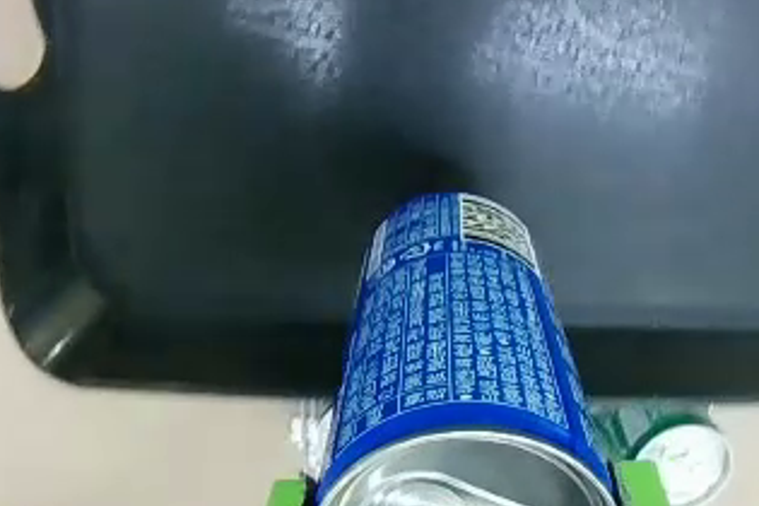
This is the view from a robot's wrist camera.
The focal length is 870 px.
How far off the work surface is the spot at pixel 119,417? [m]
It's 0.000 m up.
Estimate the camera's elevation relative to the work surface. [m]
The camera is at 0.477 m.
